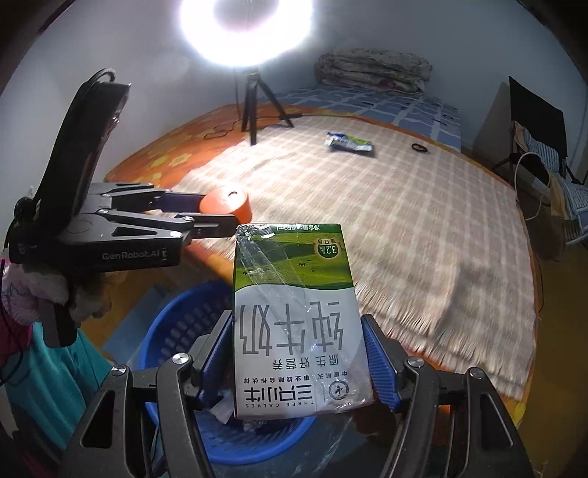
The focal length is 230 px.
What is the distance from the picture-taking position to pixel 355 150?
1.395ft

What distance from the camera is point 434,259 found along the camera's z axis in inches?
9.84

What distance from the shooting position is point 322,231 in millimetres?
132

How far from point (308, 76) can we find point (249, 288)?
5.385ft

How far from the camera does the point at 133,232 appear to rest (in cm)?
10.1

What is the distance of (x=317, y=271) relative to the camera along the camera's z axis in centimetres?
11.8

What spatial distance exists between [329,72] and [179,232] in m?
1.638

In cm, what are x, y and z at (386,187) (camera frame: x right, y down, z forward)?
(15.1, -11.3, 34.3)

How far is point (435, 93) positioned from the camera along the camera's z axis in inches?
45.21

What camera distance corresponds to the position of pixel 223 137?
0.547 meters

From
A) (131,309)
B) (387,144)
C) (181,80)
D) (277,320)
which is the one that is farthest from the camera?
(181,80)

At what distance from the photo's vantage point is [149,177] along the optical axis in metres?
0.461

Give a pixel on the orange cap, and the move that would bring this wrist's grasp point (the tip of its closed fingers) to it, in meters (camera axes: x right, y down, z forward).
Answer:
(226, 204), offset (-0.061, -0.080, 0.055)

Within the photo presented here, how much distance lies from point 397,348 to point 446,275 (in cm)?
20.3

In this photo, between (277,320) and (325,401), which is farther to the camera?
(277,320)

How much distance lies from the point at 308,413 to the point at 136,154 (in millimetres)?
924

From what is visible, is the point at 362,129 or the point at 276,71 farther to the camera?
the point at 276,71

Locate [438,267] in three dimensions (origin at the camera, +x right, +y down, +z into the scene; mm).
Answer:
(177, 15, 241)
